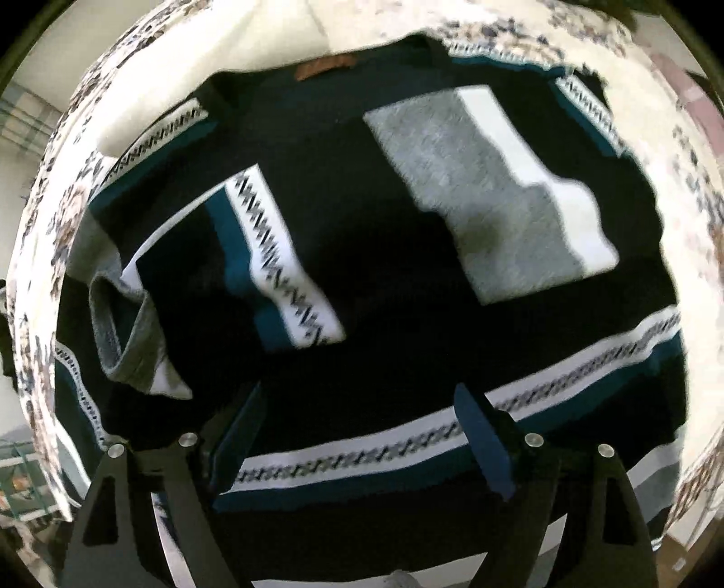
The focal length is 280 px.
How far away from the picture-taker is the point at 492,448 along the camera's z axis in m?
0.077
